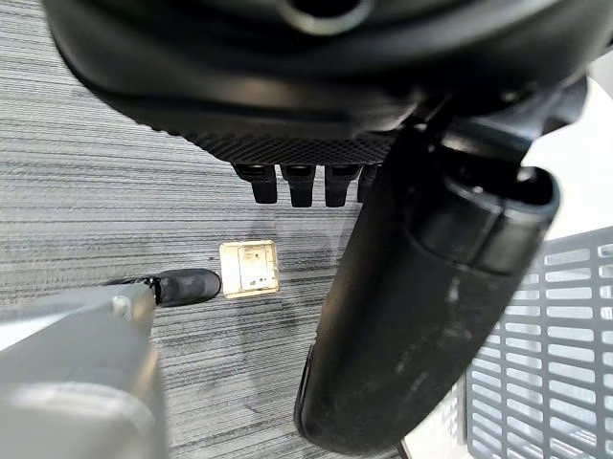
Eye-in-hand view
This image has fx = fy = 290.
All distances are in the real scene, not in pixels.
| point <172, 153> to point <495, 417> dist | 65.5 centimeters |
| farther from camera (point <521, 400> vs point <10, 254>) | Point <10, 254> |
| point <172, 153> distance from viewpoint | 57.8 centimeters |
| direct distance point <43, 189>–point <38, 251> | 10.6 centimeters |
| viewer distance to point <38, 251> | 48.6 centimeters |
| d(point <10, 254>, point <521, 400>) | 73.9 centimeters |
| point <176, 292> z distance from camera | 52.3 centimeters |
| point <43, 189> camera depth | 49.7 centimeters |
